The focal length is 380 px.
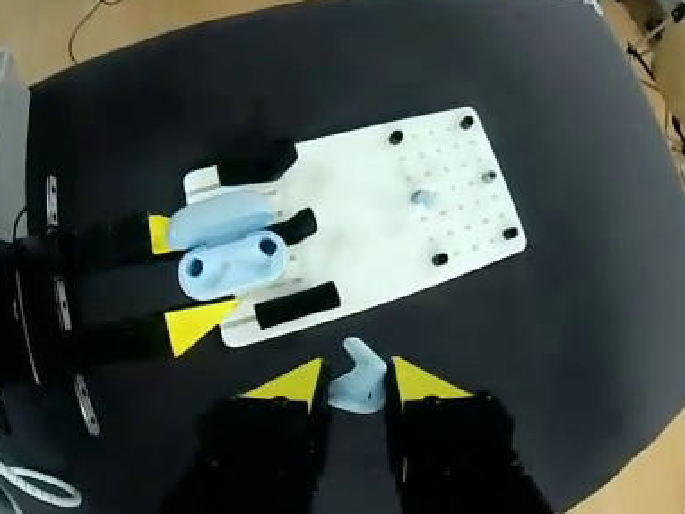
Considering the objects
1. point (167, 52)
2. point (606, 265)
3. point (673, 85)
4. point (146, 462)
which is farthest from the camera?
point (673, 85)

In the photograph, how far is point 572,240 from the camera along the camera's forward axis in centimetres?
36.0

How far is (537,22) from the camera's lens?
40.0 cm

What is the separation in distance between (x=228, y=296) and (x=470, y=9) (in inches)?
17.74

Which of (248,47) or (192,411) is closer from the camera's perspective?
(192,411)

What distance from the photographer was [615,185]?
380 millimetres

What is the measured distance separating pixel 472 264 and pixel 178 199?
0.276 m

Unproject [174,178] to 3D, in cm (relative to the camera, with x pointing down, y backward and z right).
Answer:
(-7.0, -32.2, -15.6)

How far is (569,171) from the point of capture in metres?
0.372

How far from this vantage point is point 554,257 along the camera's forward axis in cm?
35.5

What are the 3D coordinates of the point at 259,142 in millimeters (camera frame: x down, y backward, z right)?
(-105, -335, -78)

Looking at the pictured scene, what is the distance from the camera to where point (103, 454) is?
10.95 inches

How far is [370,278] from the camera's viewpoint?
324 millimetres

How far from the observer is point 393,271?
327mm

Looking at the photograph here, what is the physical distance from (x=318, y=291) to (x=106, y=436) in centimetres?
25.6

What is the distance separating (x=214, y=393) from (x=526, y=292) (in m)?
0.307

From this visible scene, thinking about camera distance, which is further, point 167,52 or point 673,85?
point 673,85
